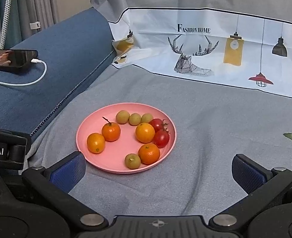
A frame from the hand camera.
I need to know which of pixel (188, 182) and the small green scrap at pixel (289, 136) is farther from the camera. The small green scrap at pixel (289, 136)
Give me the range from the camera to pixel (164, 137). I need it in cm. 43.2 cm
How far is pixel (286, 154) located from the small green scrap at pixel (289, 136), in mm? 64 mm
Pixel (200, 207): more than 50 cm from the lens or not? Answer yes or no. No
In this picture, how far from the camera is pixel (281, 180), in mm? 77 mm
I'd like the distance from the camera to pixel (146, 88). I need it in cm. 61.1 cm
